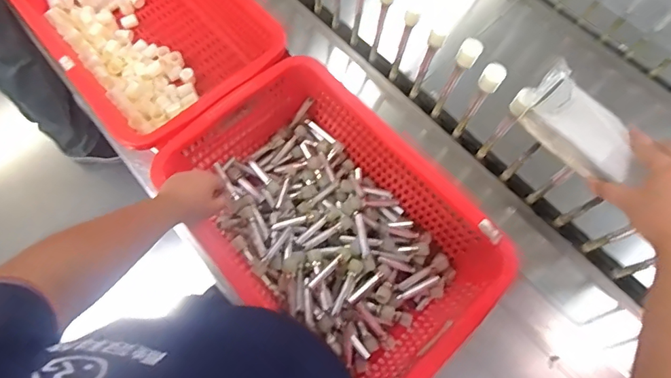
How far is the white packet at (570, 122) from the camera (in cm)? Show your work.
Endpoints: (532, 87), (623, 182)
True span ≈ 15.4 cm
Span in the image = √((623 - 532)² + (182 - 87)²) = 132 px
Focal length ≈ 470 px
Depth = focal length · true span / span in the image = 470 · 15.4 / 132 = 54.8 cm
